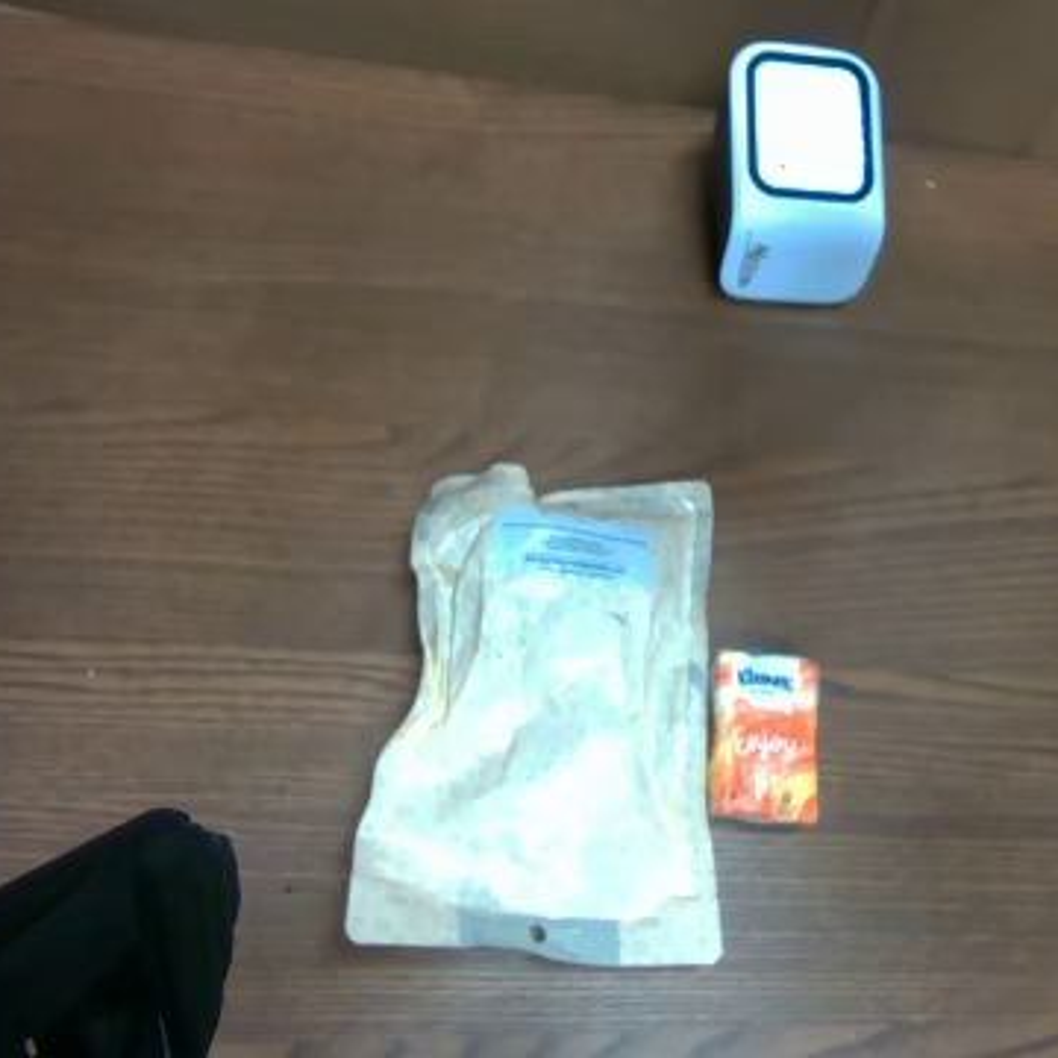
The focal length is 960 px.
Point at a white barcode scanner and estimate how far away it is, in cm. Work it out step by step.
Position in the image: (800, 119)
Endpoints: (715, 173), (883, 173)
Size in pixels = 883 - 715 = 168 px
True size: about 9.3 cm
Distance from the camera = focal length * true size / size in pixels = 960 * 9.3 / 168 = 53.1 cm
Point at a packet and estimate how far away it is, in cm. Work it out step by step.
Position in the image: (762, 777)
Endpoints: (764, 656), (764, 821)
Size in pixels = 821 - 656 = 165 px
True size: about 7.4 cm
Distance from the camera = focal length * true size / size in pixels = 960 * 7.4 / 165 = 43.1 cm
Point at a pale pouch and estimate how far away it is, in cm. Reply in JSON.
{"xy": [533, 841], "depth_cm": 40.4}
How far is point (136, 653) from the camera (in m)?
0.425
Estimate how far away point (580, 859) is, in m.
0.407
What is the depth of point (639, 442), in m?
0.517
